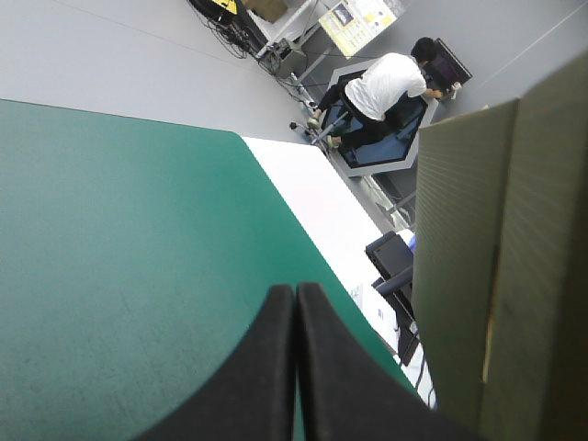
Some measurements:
- How far apart are the point at <222, 15> and the point at <519, 21> in real space, point to point in mm?
- About 2138 millimetres.
- How far away from the viewer does the point at <519, 21> sit in mm?
- About 3032 millimetres.
- Estimate how far from the lens the point at <181, 378> is. Report lengths in mm.
- About 490 millimetres.
- The point at <237, 262> — depth in mm?
- About 693 millimetres.
- Farther one, the point at <222, 15> or the point at <107, 320>?
- The point at <222, 15>.
- For the log: distance between the point at <223, 144> and the point at <331, 372> in mm?
- About 855 millimetres.
